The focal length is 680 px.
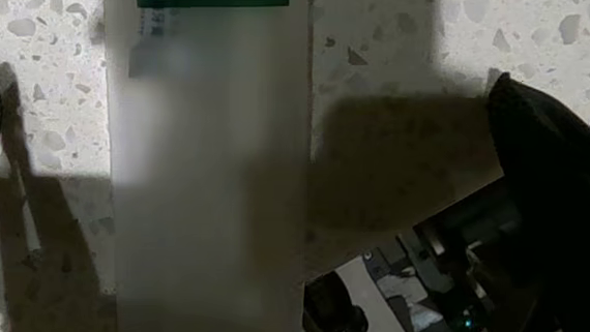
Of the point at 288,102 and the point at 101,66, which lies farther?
the point at 101,66

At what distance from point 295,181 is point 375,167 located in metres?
0.04

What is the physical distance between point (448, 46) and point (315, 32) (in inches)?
1.00

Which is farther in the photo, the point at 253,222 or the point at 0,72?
the point at 0,72

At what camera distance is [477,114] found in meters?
0.14

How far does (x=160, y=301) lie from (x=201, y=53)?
0.04 metres

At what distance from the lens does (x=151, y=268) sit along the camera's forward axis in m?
0.09

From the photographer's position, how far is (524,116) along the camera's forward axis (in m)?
0.09

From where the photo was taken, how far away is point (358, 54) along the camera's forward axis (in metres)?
0.13

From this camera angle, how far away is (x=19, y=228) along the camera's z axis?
0.13 meters

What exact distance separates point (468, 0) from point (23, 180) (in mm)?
94

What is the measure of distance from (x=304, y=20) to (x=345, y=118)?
2.4 centimetres

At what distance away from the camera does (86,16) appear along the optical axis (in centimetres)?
12.5

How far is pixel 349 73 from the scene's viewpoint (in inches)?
5.21

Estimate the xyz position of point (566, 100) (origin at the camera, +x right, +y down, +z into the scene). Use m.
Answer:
(0.051, -0.013, 0.138)

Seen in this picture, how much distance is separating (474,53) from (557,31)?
0.052ft

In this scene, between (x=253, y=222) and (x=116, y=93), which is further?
(x=116, y=93)

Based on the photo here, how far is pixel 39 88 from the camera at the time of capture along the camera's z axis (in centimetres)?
12.7

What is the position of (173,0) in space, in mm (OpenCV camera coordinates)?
(-21, -29, 113)

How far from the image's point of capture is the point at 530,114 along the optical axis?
3.41 inches

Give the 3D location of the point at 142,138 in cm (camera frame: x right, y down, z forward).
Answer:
(-2.8, -0.5, 11.9)
